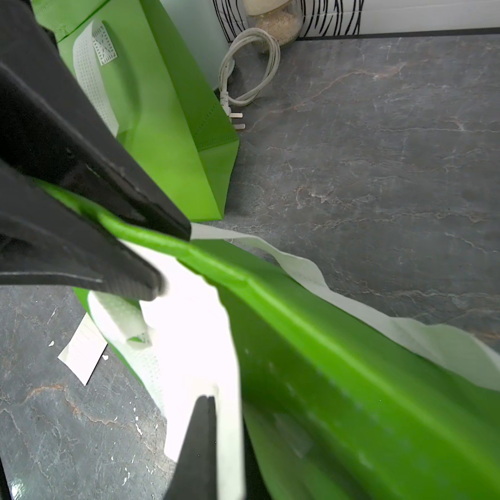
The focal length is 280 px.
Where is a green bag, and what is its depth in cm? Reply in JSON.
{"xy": [177, 134], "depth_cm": 27.6}
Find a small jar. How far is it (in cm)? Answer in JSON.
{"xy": [277, 16], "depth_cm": 40.2}
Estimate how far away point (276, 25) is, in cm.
40.9
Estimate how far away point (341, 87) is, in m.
0.357
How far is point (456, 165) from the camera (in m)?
0.258
